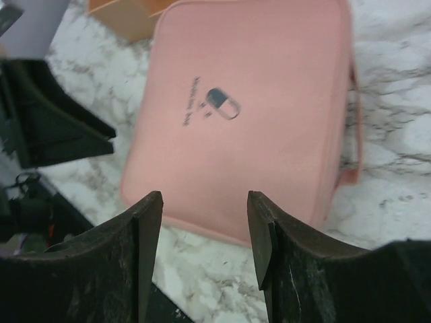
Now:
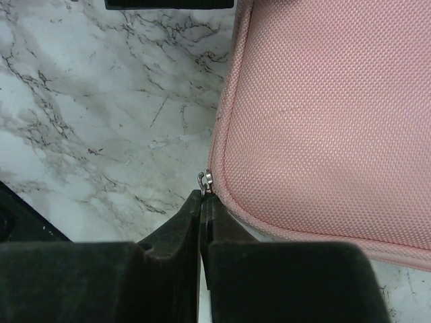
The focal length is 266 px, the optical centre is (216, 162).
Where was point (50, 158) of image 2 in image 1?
[97, 194]
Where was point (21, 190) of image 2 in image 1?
[86, 212]
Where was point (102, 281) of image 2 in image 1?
on the gripper
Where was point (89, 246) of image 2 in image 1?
on the gripper
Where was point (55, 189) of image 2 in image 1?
[100, 210]
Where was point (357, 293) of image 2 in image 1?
on the gripper
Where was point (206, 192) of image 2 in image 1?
on the gripper
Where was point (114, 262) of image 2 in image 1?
on the gripper
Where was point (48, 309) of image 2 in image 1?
on the gripper
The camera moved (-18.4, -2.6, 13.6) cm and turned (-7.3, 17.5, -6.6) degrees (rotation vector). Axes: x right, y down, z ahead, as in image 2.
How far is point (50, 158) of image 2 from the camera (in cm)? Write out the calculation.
Match in image 1: (97, 194)
Lens distortion: small
With the camera's turn undone = (97, 194) rotated by (7.3, -17.5, 6.6) degrees = (-21, 141)
Parallax in x = -21 − 50 = -71 px
Pixels from centre = -21 − 216 = -237 px
Depth = (focal length × move right − pixels from centre × move ahead) ÷ parallax = (266 × (-18.4) − (-237) × 13.6) ÷ (-71) = (-4894.4 − (-3223.2)) ÷ (-71) = -1671.2 ÷ (-71) = 23.5 cm
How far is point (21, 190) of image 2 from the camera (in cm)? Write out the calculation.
Match in image 1: (86, 212)
Lens distortion: small
With the camera's turn undone = (86, 212) rotated by (7.3, -17.5, 6.6) degrees = (-38, 161)
Parallax in x = -38 − 21 = -59 px
Pixels from centre = -38 − 216 = -254 px
Depth = (focal length × move right − pixels from centre × move ahead) ÷ parallax = (266 × (-18.4) − (-254) × 13.6) ÷ (-59) = (-4894.4 − (-3454.4)) ÷ (-59) = -1440 ÷ (-59) = 24.4 cm
